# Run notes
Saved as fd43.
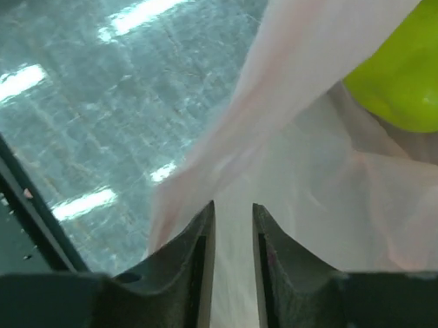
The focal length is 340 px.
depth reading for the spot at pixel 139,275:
0.075 meters.
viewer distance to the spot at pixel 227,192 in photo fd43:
0.253 meters.
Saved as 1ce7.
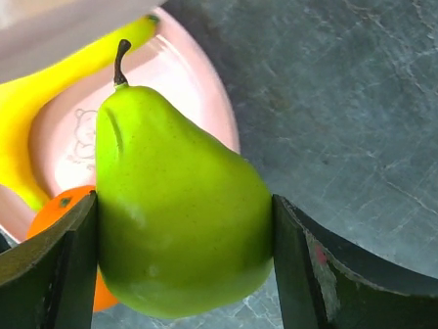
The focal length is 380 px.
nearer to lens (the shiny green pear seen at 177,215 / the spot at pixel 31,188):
The shiny green pear seen at 177,215.
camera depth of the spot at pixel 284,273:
0.125 meters.
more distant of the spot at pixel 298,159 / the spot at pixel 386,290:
The spot at pixel 298,159.
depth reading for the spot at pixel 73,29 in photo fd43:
0.228 meters.
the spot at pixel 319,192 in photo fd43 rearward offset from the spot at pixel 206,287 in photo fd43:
0.117 meters.
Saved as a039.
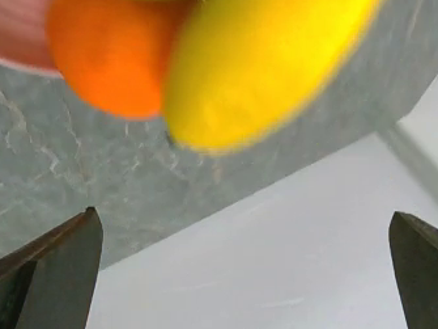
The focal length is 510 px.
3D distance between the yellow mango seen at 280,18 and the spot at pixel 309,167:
0.584 meters.
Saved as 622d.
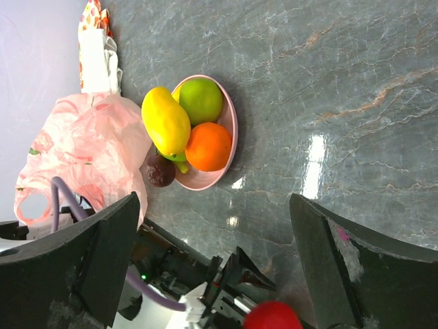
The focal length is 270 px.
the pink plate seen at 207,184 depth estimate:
0.458 meters.
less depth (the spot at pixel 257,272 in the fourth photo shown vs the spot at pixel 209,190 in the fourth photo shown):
The spot at pixel 257,272 in the fourth photo shown.
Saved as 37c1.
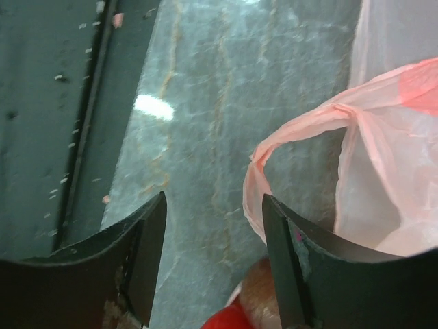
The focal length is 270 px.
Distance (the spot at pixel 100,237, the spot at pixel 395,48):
0.218 meters.
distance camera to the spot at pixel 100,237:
0.089 meters.
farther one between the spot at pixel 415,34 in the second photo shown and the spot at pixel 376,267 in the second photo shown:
The spot at pixel 415,34 in the second photo shown.
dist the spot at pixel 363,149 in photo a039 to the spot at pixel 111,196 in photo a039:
0.458 meters.
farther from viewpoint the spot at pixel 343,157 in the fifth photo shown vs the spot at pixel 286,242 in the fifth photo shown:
The spot at pixel 343,157 in the fifth photo shown.
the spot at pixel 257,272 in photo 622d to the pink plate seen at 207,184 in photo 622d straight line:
0.161 meters.
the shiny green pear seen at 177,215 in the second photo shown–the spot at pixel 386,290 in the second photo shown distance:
0.073 meters.
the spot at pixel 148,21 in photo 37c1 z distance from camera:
0.183 meters.
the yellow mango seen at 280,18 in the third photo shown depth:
0.172 meters.
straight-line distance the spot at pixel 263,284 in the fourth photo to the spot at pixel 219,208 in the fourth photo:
0.152 meters.
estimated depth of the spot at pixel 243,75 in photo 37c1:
0.191 meters.
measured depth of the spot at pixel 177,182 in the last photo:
0.221 meters.
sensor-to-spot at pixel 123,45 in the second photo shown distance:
0.176 meters.
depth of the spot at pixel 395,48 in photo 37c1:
0.186 meters.
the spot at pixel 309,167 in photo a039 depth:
0.743 meters.
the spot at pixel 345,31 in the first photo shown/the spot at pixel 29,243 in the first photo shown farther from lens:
The spot at pixel 29,243 in the first photo shown.
